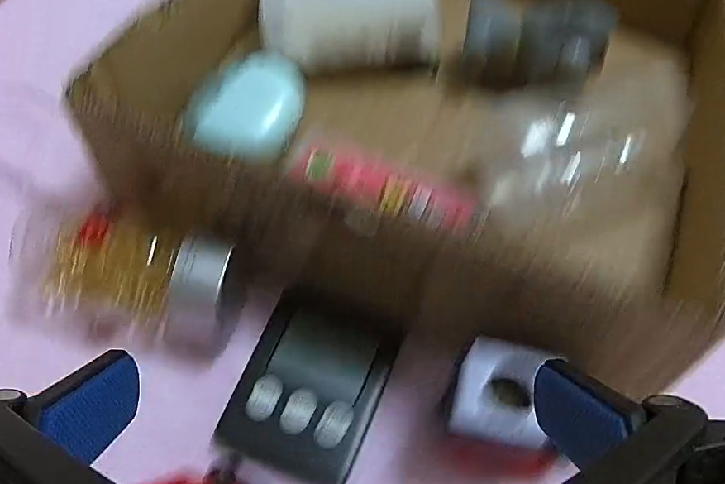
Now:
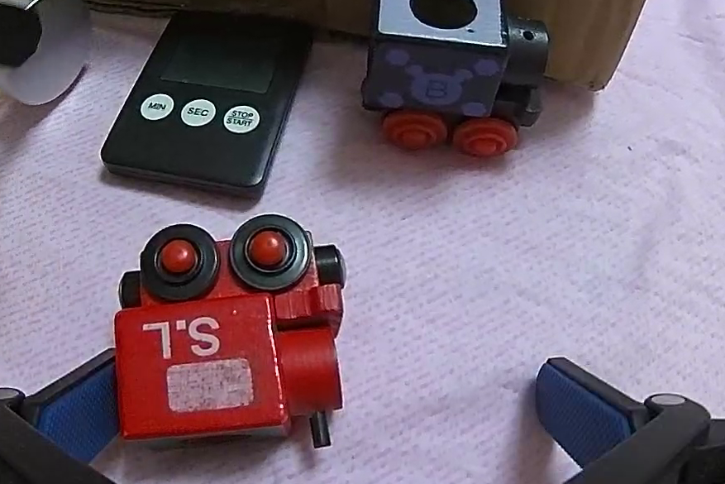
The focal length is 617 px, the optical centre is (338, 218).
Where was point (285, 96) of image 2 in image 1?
[371, 403]
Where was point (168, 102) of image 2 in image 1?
[274, 390]
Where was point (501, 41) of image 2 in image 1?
hidden
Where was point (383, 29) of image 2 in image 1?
[458, 413]
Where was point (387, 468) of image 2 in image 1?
out of view
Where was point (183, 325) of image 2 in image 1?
out of view
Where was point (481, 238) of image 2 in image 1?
out of view
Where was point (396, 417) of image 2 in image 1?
out of view
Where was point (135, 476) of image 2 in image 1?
out of view
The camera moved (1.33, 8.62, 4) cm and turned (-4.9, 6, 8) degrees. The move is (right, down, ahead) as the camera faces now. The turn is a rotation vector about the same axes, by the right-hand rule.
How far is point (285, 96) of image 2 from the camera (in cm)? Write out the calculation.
In image 1: (371, 403)
Lens distortion: small
With the camera's turn undone = (371, 403) rotated by (4.9, -6, -8) degrees = (328, 345)
Disparity in y = 345 - 96 = 249 px
Pixels from centre = 345 - 218 = 127 px
Depth = (focal length · move down - pixels from centre · move ahead) / disparity = (617 · 8.62 - 127 · 4) / 249 = (5318.54 - 508) / 249 = 4810.54 / 249 = 19.3 cm
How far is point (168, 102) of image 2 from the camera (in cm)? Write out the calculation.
In image 1: (274, 390)
Lens distortion: too large to triangulate
Depth ≈ 18.4 cm
